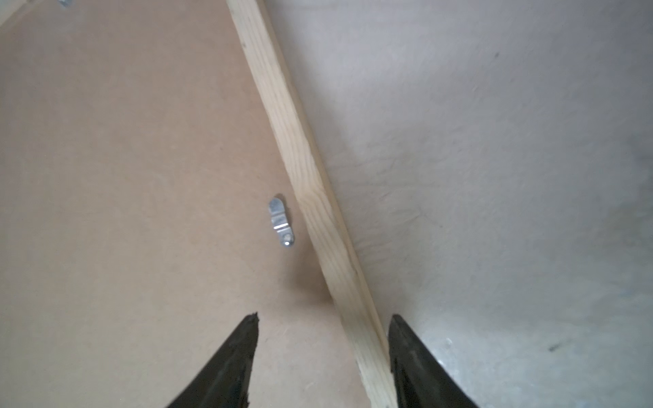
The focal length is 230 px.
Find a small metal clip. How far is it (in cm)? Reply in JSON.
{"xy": [277, 210], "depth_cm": 13.1}
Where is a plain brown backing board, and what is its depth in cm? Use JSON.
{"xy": [144, 254], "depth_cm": 15.0}
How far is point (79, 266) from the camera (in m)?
0.16
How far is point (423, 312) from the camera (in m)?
0.12
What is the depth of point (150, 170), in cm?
14.8
